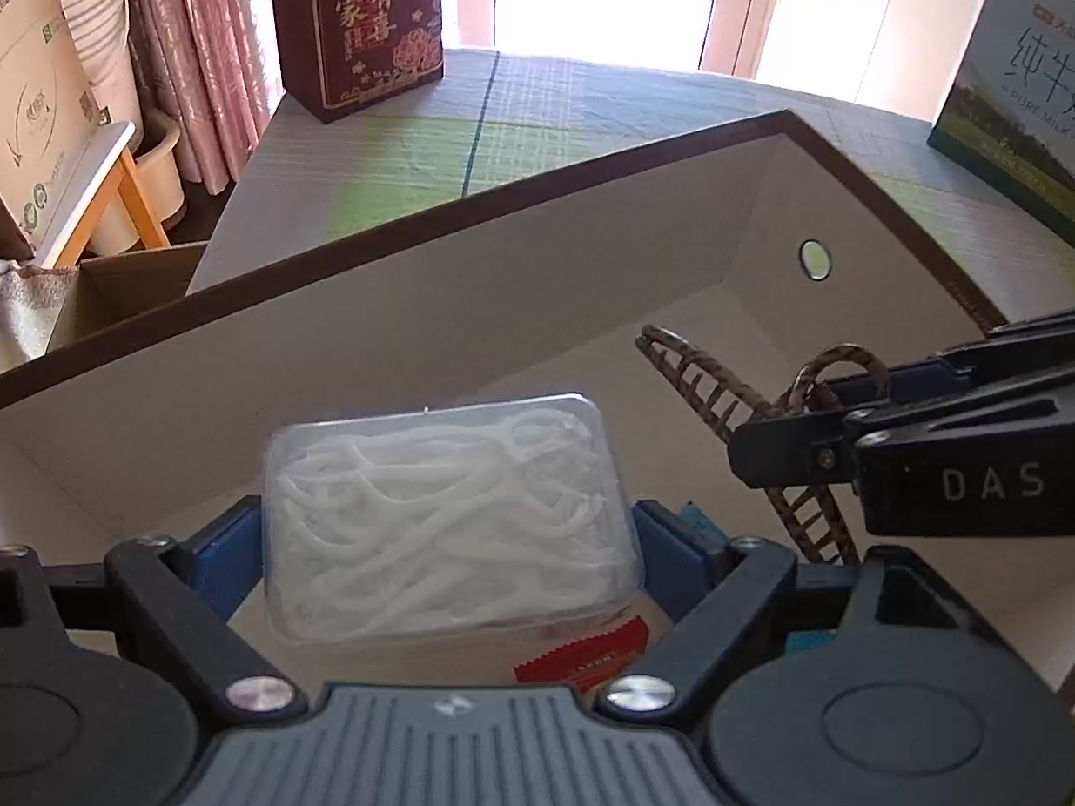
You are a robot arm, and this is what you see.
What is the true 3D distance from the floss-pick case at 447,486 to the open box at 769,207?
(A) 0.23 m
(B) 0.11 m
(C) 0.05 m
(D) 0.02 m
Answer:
A
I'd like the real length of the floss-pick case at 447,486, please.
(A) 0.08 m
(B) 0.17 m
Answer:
A
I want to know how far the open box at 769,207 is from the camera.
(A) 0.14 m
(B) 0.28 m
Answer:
B
